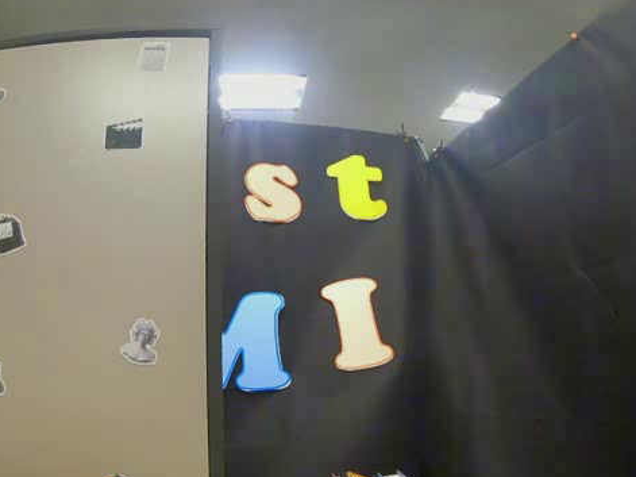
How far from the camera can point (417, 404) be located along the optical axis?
1168 millimetres

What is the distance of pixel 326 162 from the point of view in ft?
5.112

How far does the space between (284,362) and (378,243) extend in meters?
0.541

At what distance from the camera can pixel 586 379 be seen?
2.448 feet

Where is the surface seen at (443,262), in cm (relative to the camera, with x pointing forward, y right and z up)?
(134.1, 40.2, -7.8)

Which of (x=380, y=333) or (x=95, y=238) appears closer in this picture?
(x=95, y=238)

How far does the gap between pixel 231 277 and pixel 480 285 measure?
72.5 centimetres

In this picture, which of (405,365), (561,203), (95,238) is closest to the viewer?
(95,238)

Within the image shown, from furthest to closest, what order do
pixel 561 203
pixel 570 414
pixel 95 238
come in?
pixel 561 203
pixel 570 414
pixel 95 238

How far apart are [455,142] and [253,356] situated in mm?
1066

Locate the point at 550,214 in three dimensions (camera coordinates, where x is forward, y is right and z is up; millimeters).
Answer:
(958, 573, 83)

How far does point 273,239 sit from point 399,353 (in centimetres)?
54.3

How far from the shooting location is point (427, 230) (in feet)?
4.775

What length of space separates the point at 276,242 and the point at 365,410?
622mm

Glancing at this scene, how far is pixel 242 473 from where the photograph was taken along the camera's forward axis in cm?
97.8

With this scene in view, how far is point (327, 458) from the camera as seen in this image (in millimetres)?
1037

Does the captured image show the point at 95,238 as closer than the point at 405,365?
Yes

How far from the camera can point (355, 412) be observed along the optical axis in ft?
3.652

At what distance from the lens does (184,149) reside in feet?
1.029

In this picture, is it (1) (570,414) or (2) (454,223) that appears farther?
(2) (454,223)

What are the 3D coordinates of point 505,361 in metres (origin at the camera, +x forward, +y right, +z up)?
(1.005, 0.496, -0.334)

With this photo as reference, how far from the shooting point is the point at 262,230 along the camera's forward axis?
1.337 meters

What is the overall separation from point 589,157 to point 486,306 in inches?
21.37
